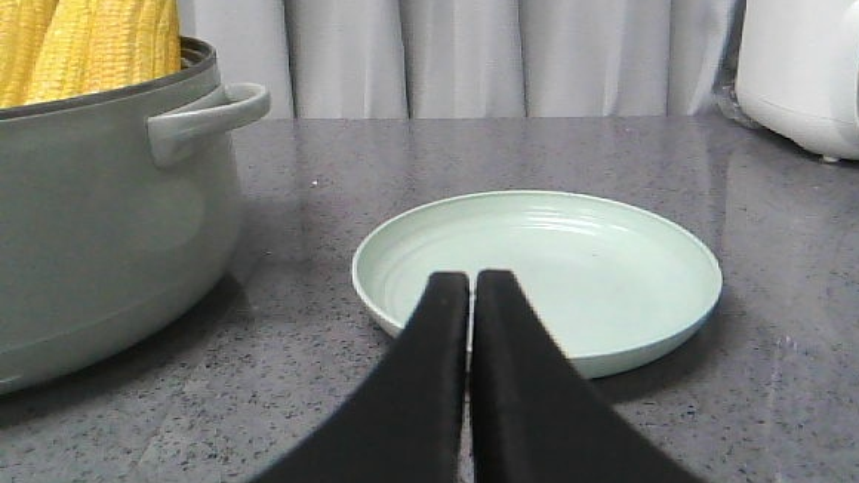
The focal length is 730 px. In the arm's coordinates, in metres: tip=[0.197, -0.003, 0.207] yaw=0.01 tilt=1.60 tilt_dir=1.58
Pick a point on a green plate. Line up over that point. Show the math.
Green plate: pixel (619, 283)
Going straight down, the gripper lands: below the image
Offset right in the image ~ 0.081 m
Offset up in the image ~ 0.262 m
Image right, in the arm's axes = (cos(yaw), sin(yaw)) = (cos(0.01), sin(0.01)) = (1.000, 0.010)
Image up, in the arm's axes = (-sin(yaw), cos(yaw)) = (-0.010, 1.000)
Move = offset right * image right + offset up * image up = 0.081 * (1.000, 0.010) + 0.262 * (-0.010, 1.000) = (0.078, 0.263) m
Target = tip + move = (0.197, -0.003) + (0.078, 0.263) = (0.275, 0.260) m
Length of the move = sqrt(0.078**2 + 0.263**2) = 0.274 m
Lined up before moving (within 0.02 m)? 0.274 >= 0.02, so no
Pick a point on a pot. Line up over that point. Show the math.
Pot: pixel (120, 185)
Going straight down, the gripper lands: below the image
Offset right in the image ~ -0.156 m
Offset up in the image ~ 0.199 m
Image right, in the arm's axes = (cos(yaw), sin(yaw)) = (cos(0.01), sin(0.01)) = (1.000, 0.010)
Image up, in the arm's axes = (-sin(yaw), cos(yaw)) = (-0.010, 1.000)
Move = offset right * image right + offset up * image up = -0.156 * (1.000, 0.010) + 0.199 * (-0.010, 1.000) = (-0.158, 0.197) m
Target = tip + move = (0.197, -0.003) + (-0.158, 0.197) = (0.039, 0.194) m
Length of the move = sqrt((-0.158)**2 + 0.197**2) = 0.253 m
Lined up before moving (within 0.02 m)? 0.253 >= 0.02, so no
